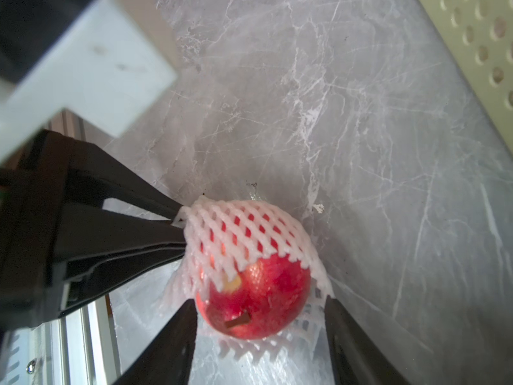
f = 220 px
### Checking: how far is the pale yellow basket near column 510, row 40 from my camera right now?
(A) 95cm
(B) 10cm
(C) 21cm
(D) 44cm
(B) 10cm

### Sideways move to line up with the pale yellow basket, please.
(A) 11cm to the right
(B) 11cm to the left
(A) 11cm to the right

### Up or down in the image to point at the pale yellow basket?
(A) up
(B) down
(A) up

